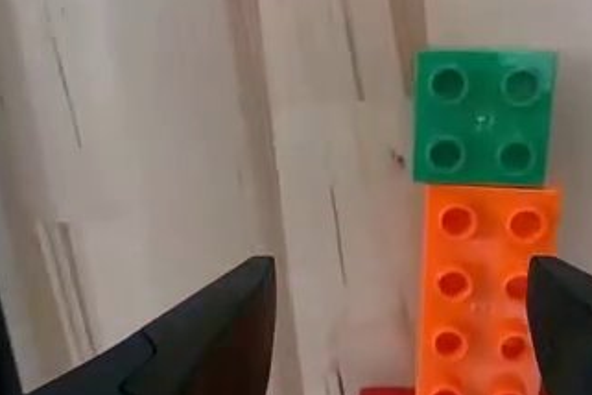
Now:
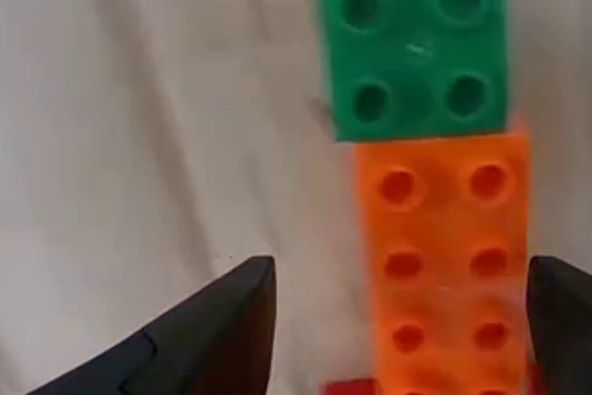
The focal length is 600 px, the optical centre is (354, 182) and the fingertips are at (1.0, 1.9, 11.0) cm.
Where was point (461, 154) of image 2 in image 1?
[509, 200]
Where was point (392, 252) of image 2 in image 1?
[445, 271]
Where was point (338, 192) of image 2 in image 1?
[405, 223]
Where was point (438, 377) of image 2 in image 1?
[468, 380]
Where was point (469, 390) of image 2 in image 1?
[492, 393]
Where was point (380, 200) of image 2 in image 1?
[441, 229]
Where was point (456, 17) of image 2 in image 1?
[515, 98]
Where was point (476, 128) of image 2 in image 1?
[522, 181]
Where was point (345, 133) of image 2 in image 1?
[422, 175]
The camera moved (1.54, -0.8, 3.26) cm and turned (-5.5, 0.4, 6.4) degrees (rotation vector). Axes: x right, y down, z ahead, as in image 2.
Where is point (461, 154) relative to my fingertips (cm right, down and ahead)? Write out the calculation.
In image 1: (509, 200)
Lens distortion: small
With the camera's turn undone = (509, 200) rotated by (5.5, -0.4, -6.4) degrees = (503, 125)
Parallax in x = 503 - 461 = 42 px
Pixels from centre = 503 - 354 = 149 px
Depth = (focal length * move right - pixels from centre * move ahead) / parallax = (600 * 1.54 - 149 * 3.26) / 42 = (924 - 485.74) / 42 = 438.26 / 42 = 10.4 cm
Right of the camera = (x - centre x) * depth / focal length = (461 - 354) * 10.4 / 600 = 1.9 cm
Down from the camera = (y - centre y) * depth / focal length = (154 - 182) * 10.4 / 600 = -0.5 cm
From the fingertips = (right, down, depth) - fingertips = (1.9, -0.5, 10.4) - (1.0, 1.9, 11.0) = (0.9, -2.4, -0.6) cm
Between the fingers? no
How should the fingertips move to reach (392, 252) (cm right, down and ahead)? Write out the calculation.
In image 1: (445, 271)
Lens distortion: small
With the camera's turn undone = (445, 271) rotated by (5.5, -0.4, -6.4) degrees = (446, 203)
Parallax in x = 446 - 392 = 54 px
Pixels from centre = 446 - 354 = 92 px
Depth = (focal length * move right - pixels from centre * move ahead) / parallax = (600 * 1.54 - 92 * 3.26) / 54 = (924 - 299.92) / 54 = 624.08 / 54 = 11.6 cm
Right of the camera = (x - centre x) * depth / focal length = (392 - 354) * 11.6 / 600 = 0.7 cm
Down from the camera = (y - centre y) * depth / focal length = (252 - 182) * 11.6 / 600 = 1.4 cm
From the fingertips = (right, down, depth) - fingertips = (0.7, 1.4, 11.6) - (1.0, 1.9, 11.0) = (-0.3, -0.5, 0.6) cm
Between the fingers? maybe
